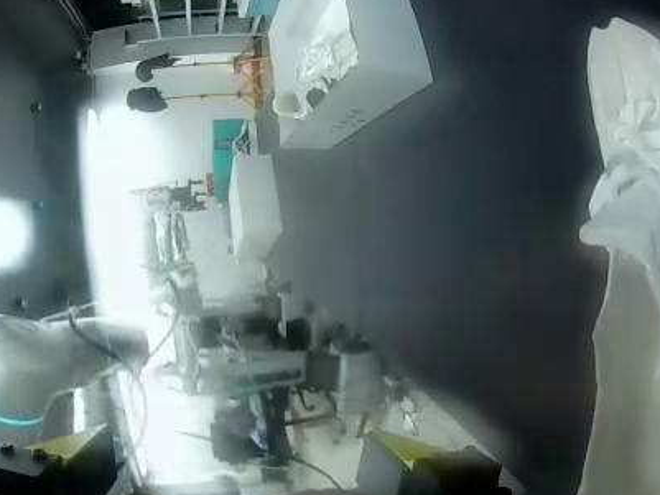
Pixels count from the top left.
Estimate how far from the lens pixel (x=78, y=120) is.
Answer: 3.59 m
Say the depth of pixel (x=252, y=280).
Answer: 4.42 m
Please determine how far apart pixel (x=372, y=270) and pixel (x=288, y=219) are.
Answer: 0.57 m
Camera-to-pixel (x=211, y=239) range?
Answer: 4.29 m
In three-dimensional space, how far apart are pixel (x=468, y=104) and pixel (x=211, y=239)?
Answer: 4.29 m
